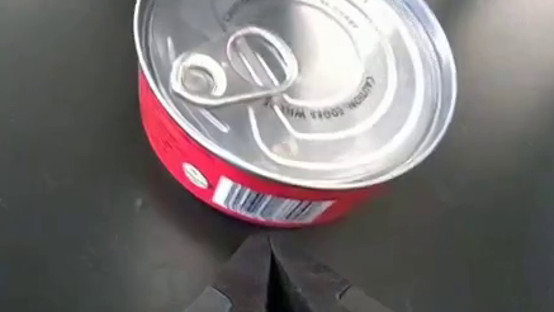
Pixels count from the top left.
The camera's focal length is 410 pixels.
> How far from the camera would you say the point at (39, 69) is? [inches]
4.7 in
> From where this photo was taken, how far away is the point at (367, 38)? [inches]
4.6 in
> What's the range from the camera to the point at (351, 39)? [inches]
4.6 in
> Which one is farther, camera-wise: the point at (225, 123) or the point at (12, 74)?
the point at (12, 74)
> Estimate depth: the point at (394, 61). [inches]
4.5 in
> what depth is the point at (235, 187) at
[inches]
3.8 in
> What's the length of the vector from the point at (351, 39) to the point at (235, 187)? [inches]
2.1 in
